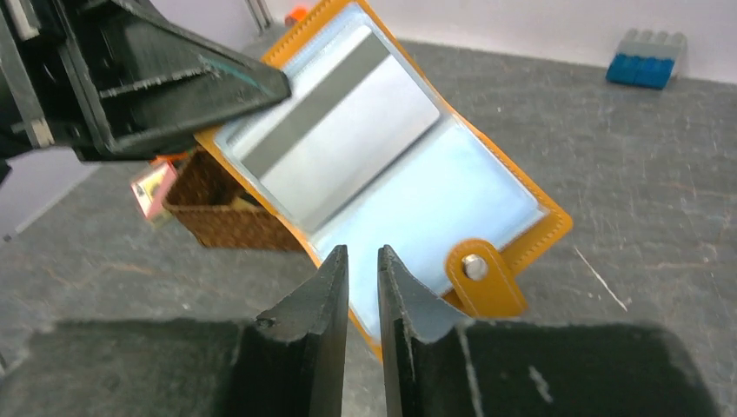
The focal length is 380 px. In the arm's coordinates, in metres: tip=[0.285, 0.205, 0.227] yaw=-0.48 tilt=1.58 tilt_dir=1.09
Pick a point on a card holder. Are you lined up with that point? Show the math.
Card holder: at (361, 160)
Going straight down, the gripper lands at: (375, 283)
Gap right in the image ≈ -0.001 m
Gap up in the image ≈ 0.051 m
Image right, in the arm's axes = (cos(yaw), sin(yaw)) = (cos(-0.48), sin(-0.48)) = (0.887, -0.462)
Image up, in the arm's axes = (-sin(yaw), cos(yaw)) = (0.462, 0.887)
Move = gap right × image right + gap up × image up = -0.001 × (0.887, -0.462) + 0.051 × (0.462, 0.887) = (0.023, 0.046) m
Target = tip + move = (0.285, 0.205) + (0.023, 0.046) = (0.308, 0.251) m
Distance to move = √(0.023² + 0.046²) = 0.051 m
Lined up (within 0.02 m)? 0.051 ≥ 0.02, so no
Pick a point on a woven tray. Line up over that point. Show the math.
Woven tray: at (226, 226)
Going straight down, the gripper lands at: (375, 283)
Gap right in the image ≈ -0.192 m
Gap up in the image ≈ 0.163 m
Image right, in the arm's axes = (cos(yaw), sin(yaw)) = (cos(-0.48), sin(-0.48)) = (0.887, -0.462)
Image up, in the arm's axes = (-sin(yaw), cos(yaw)) = (0.462, 0.887)
Move = gap right × image right + gap up × image up = -0.192 × (0.887, -0.462) + 0.163 × (0.462, 0.887) = (-0.095, 0.233) m
Target = tip + move = (0.285, 0.205) + (-0.095, 0.233) = (0.190, 0.438) m
Distance to move = √((-0.095)² + 0.233²) = 0.252 m
Lined up before the move (within 0.02 m)? 0.252 ≥ 0.02, so no
